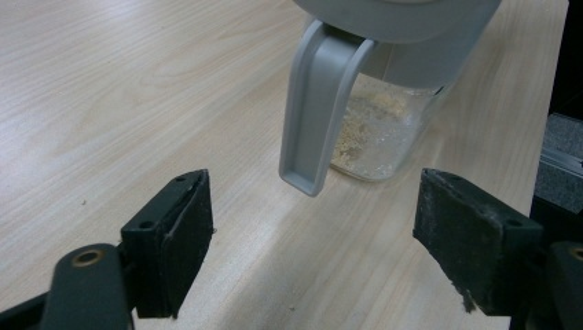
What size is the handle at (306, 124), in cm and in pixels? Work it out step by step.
True size ≈ 6.7 cm
Edge pixels: (286, 181), (341, 32)
Apparent size = √((341 - 286)² + (181 - 32)²) = 159 px
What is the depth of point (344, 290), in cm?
13.6
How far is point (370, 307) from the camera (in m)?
0.13
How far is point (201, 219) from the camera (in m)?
0.09
